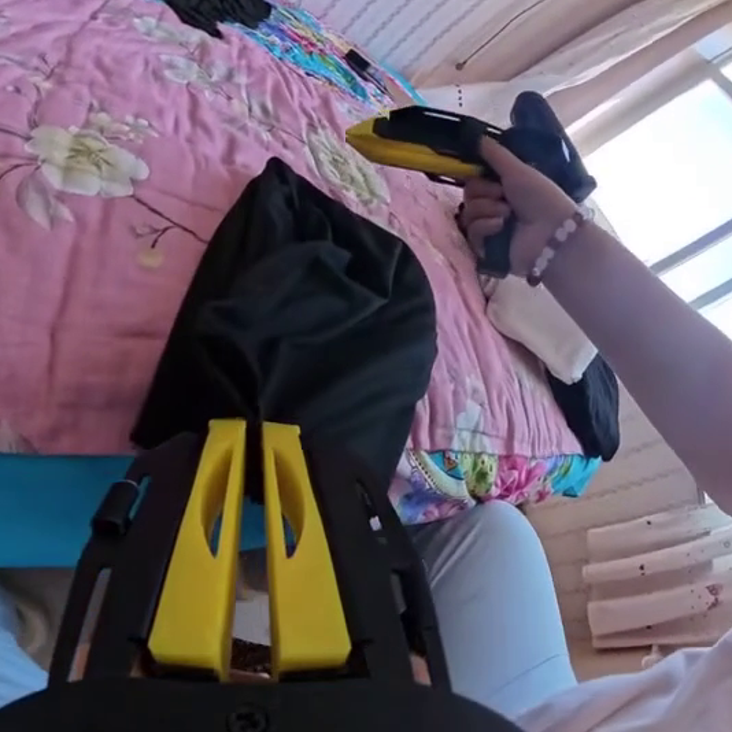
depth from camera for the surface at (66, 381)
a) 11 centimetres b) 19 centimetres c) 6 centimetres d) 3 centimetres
b
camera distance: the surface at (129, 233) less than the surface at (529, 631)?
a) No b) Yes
b
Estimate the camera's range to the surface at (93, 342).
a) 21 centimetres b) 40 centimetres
a
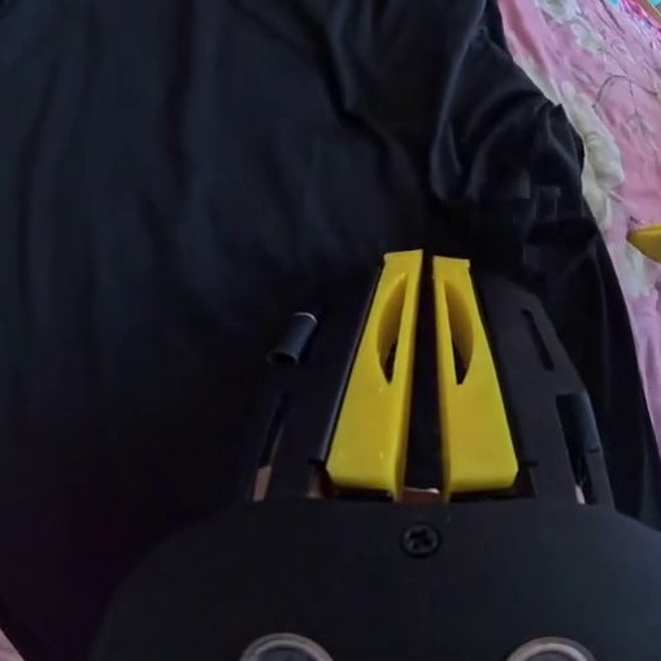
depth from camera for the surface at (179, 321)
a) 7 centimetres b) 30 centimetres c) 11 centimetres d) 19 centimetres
d
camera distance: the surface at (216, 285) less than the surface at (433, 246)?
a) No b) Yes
b
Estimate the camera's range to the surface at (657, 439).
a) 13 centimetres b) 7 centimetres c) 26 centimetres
c
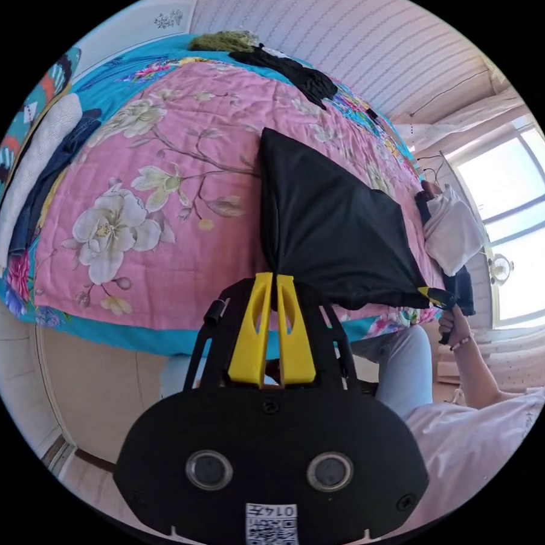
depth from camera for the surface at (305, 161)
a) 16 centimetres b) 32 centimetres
b
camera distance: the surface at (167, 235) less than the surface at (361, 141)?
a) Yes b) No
a
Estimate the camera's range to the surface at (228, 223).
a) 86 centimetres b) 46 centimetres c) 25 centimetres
c
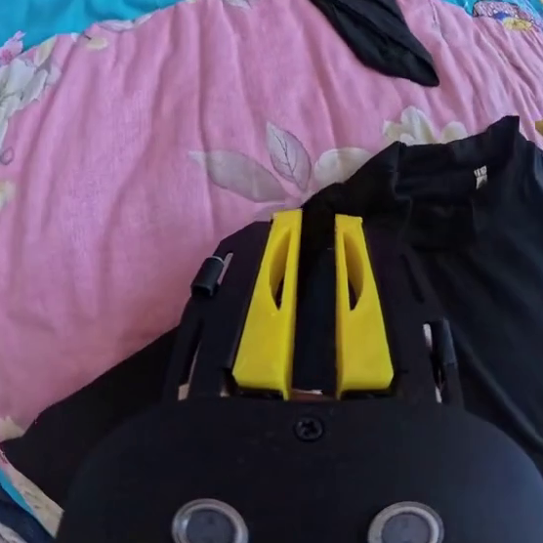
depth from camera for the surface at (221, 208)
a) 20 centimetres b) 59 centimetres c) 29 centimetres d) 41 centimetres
a
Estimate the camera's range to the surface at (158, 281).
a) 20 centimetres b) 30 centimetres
a
